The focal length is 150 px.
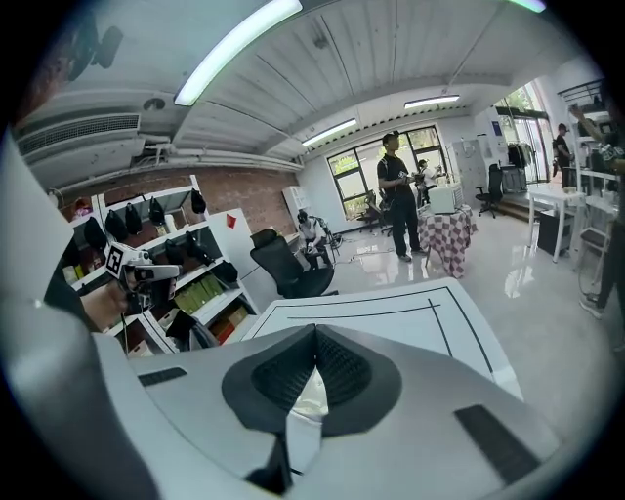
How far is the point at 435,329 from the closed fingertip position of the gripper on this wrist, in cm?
39.2

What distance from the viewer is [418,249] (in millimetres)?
2048

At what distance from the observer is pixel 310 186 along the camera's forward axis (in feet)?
15.022

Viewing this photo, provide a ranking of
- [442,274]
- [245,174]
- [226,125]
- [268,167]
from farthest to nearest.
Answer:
[268,167]
[245,174]
[226,125]
[442,274]

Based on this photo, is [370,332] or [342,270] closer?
[370,332]

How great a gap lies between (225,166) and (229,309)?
8.145ft

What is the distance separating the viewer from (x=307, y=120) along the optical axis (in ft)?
7.394

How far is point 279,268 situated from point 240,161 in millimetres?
2206

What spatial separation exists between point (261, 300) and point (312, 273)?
86.6 cm

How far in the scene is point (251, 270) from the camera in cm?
185.3

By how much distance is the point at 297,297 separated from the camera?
4.499 feet

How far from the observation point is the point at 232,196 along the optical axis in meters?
2.374

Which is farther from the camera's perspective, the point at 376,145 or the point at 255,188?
the point at 376,145

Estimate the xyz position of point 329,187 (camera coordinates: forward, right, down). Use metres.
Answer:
(4.473, 0.458, -2.041)

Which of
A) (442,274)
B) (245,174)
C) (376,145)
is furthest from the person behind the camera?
(376,145)

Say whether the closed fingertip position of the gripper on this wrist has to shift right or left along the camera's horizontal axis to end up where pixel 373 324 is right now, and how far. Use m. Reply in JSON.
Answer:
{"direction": "right", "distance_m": 0.180}

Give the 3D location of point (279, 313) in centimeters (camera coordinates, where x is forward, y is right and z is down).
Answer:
(61.3, -15.7, 28.0)

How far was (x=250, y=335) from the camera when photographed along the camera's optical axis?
527mm

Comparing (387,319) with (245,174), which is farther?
(245,174)

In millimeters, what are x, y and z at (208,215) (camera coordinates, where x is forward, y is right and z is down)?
(1386, -1169, -389)

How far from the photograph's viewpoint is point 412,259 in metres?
2.003

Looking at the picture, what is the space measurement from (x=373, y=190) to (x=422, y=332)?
13.816 ft

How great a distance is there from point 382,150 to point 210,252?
4.981 meters

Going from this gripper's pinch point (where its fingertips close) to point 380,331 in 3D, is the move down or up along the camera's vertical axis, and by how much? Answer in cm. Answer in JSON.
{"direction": "down", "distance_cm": 17.3}

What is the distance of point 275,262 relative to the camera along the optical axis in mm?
1625

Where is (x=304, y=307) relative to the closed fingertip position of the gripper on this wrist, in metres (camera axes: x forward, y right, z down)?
(0.497, -0.040, 0.187)

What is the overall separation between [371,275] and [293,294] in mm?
1250
